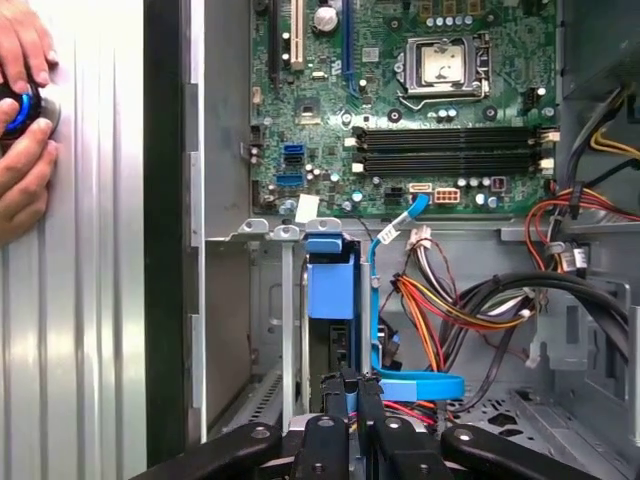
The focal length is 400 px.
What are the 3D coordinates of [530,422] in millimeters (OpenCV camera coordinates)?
(149, 126, 277)

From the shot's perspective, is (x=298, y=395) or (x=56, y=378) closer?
(x=298, y=395)

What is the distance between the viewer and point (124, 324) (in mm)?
372

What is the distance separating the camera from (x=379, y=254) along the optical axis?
0.34m

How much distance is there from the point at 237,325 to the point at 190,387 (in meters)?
0.12

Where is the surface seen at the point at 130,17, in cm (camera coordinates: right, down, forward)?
(-17.9, -21.5, 37.0)

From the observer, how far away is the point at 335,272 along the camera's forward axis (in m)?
0.19

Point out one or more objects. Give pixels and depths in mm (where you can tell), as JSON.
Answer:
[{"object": "ribbed metal table", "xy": [91, 350], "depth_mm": 376}, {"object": "blue data cable", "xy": [420, 384]}, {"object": "motherboard", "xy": [400, 111], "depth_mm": 323}, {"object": "disk", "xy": [330, 294], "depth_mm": 190}, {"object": "blue-lit knob", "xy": [24, 109], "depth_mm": 351}]

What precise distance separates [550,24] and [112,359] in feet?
1.57

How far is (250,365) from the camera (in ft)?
1.11

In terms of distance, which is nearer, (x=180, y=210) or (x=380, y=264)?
(x=180, y=210)

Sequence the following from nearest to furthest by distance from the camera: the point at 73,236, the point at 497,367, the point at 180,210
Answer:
the point at 180,210
the point at 497,367
the point at 73,236

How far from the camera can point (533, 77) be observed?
312 mm

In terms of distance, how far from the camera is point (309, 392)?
19.7 centimetres

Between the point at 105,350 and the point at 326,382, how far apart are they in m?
0.30

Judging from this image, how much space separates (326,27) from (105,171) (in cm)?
24.1

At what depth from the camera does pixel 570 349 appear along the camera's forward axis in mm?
270

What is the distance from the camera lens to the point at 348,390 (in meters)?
0.16
